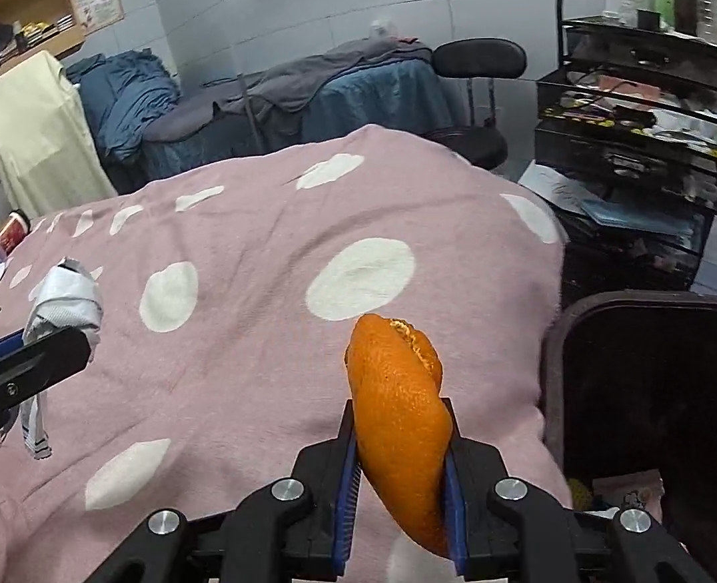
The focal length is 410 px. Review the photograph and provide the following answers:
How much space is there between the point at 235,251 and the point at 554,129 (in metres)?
0.525

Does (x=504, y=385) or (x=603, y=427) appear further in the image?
(x=603, y=427)

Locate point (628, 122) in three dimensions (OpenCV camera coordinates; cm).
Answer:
(39.1, -25.9, 47.4)

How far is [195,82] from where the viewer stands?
2.477 meters

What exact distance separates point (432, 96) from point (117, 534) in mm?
1299

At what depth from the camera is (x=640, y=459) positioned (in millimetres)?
375

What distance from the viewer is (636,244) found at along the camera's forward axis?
576 mm

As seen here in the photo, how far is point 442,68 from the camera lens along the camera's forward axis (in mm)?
1154

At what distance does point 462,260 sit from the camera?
0.255 m

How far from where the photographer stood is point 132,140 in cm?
164.4

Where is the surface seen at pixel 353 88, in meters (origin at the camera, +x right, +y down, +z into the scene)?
(-0.022, -0.519, 0.964)

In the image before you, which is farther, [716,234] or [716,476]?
[716,234]

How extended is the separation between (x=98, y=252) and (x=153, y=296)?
9.97 inches

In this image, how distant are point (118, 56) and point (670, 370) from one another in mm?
2987

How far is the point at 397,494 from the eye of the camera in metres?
0.087

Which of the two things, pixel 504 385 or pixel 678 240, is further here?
pixel 678 240

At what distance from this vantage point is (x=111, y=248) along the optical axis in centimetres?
49.1

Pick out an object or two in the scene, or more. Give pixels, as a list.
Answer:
- red-capped bottle (8, 234)
